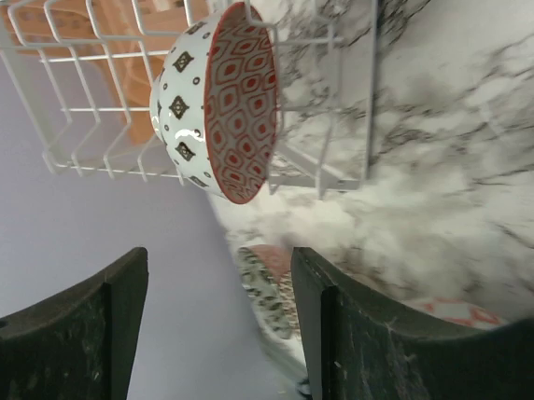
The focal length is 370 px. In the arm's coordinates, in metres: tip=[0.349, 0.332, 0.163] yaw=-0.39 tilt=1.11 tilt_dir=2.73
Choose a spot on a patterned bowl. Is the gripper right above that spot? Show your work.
Patterned bowl: pixel (215, 106)
Where the gripper would land: (467, 150)
Gap right in the picture ≈ -0.067 m
Gap up in the picture ≈ 0.020 m
Picture right, in the arm's axes = (cos(yaw), sin(yaw)) = (cos(-0.39), sin(-0.39)) = (0.925, -0.380)
Picture up, in the arm's axes = (-sin(yaw), cos(yaw)) = (0.380, 0.925)
Move = gap right × picture right + gap up × picture up = -0.067 × (0.925, -0.380) + 0.020 × (0.380, 0.925) = (-0.054, 0.044) m
Goal = tip + move = (0.349, 0.332) + (-0.054, 0.044) = (0.295, 0.376) m
Length of the move = √((-0.054)² + 0.044²) = 0.070 m
Lined up (within 0.02 m)? 0.070 ≥ 0.02, so no
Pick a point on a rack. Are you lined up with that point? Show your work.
Rack: pixel (294, 169)
Where the gripper would land: (467, 150)
Gap right in the picture ≈ -0.133 m
Gap up in the picture ≈ -0.123 m
Picture right, in the arm's axes = (cos(yaw), sin(yaw)) = (cos(-0.39), sin(-0.39)) = (0.925, -0.380)
Picture up, in the arm's axes = (-sin(yaw), cos(yaw)) = (0.380, 0.925)
Move = gap right × picture right + gap up × picture up = -0.133 × (0.925, -0.380) + (-0.123) × (0.380, 0.925) = (-0.170, -0.063) m
Goal = tip + move = (0.349, 0.332) + (-0.170, -0.063) = (0.179, 0.269) m
Length of the move = √((-0.170)² + (-0.063)²) = 0.181 m
Lined up (within 0.02 m)? 0.181 ≥ 0.02, so no
